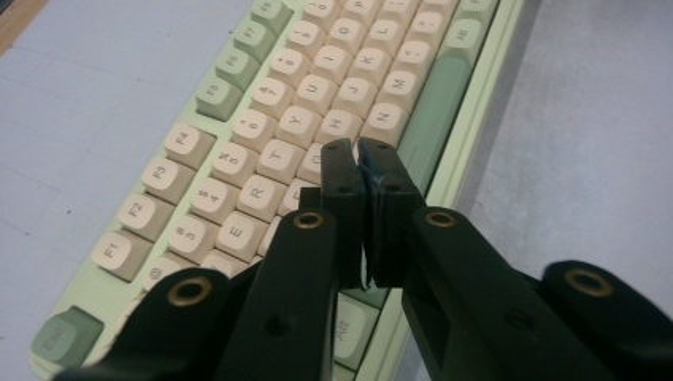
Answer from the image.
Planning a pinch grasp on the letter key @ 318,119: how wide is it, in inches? about 0.6 inches
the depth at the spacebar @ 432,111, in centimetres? about 14.9 centimetres
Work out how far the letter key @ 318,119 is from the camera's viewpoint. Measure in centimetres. about 16.0 centimetres
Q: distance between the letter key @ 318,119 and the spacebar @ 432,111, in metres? about 0.051 metres
